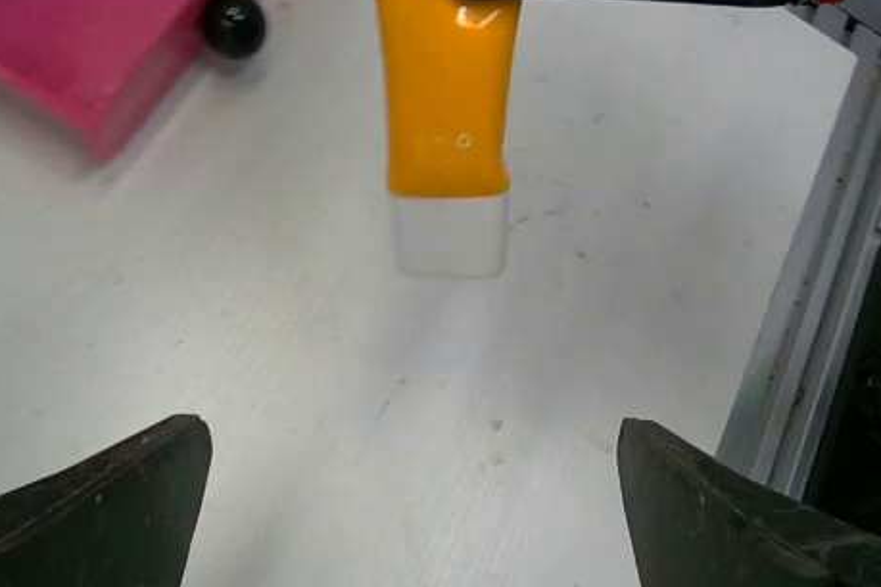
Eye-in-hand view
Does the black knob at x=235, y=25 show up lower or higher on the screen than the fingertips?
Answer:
higher
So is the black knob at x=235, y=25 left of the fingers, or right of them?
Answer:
left
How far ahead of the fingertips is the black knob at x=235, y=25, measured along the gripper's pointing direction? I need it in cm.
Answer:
23.9 centimetres
